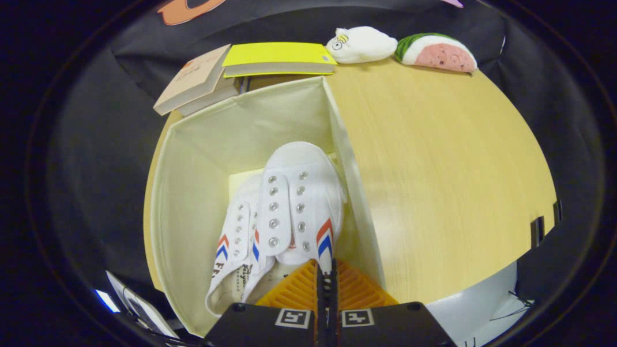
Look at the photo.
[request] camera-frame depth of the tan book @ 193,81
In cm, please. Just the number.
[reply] 30.1
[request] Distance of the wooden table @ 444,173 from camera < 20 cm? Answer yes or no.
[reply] No
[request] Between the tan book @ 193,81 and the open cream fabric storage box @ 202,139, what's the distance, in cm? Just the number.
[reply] 24.2
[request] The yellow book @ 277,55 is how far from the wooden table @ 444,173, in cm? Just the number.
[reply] 45.2
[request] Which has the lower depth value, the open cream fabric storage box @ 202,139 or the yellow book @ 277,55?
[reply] open cream fabric storage box
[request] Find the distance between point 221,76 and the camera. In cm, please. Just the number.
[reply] 31.9
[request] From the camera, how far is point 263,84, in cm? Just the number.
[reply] 42.3
